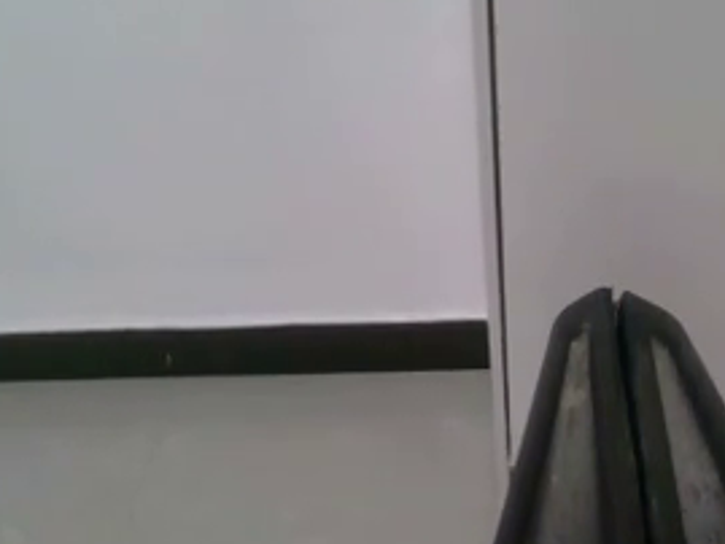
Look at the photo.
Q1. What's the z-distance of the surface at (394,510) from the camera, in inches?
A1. I'd estimate 40.3 inches.

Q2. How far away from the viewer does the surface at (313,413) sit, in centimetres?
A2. It's about 115.3 centimetres away.

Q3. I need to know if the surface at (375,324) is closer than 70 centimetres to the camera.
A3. no

